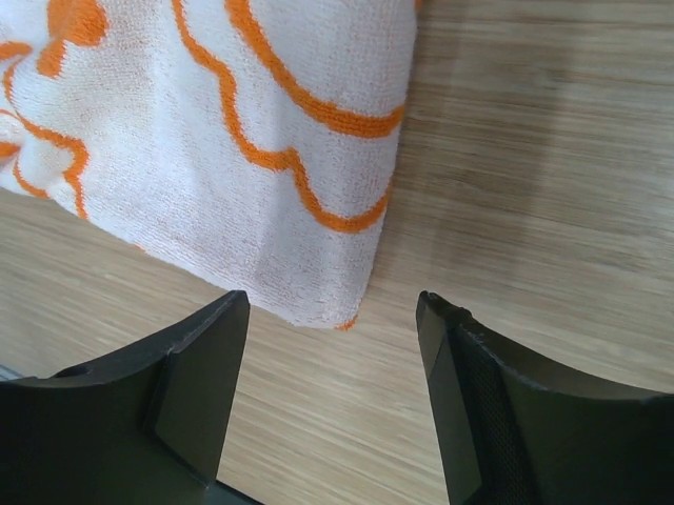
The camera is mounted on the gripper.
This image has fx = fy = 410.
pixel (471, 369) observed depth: 9.4 cm.
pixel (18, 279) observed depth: 31.6 cm.
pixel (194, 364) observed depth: 9.5 cm.
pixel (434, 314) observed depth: 13.0 cm.
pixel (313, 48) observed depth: 11.5 cm.
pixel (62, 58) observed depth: 14.4 cm.
